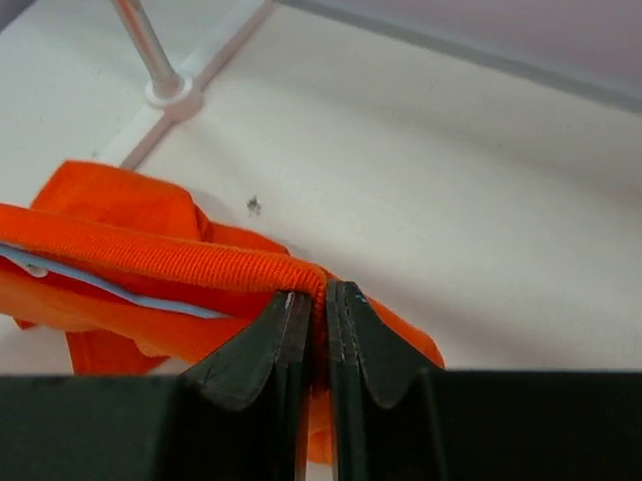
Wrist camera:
how far away is the point @ 167,250 from the camera in this shot
[cm] Digits only.
Answer:
15.1
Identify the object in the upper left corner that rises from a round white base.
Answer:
It is a shiny metal pole or rod.
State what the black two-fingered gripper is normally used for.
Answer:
It is normally used for grasping and holding objects.
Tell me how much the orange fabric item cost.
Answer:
The photo can't show its price.
How far would I have to move to get from the point @ 167,250 to the spot at pixel 641,1 in a straight line? [cm] Digits only.
Answer:
48.0
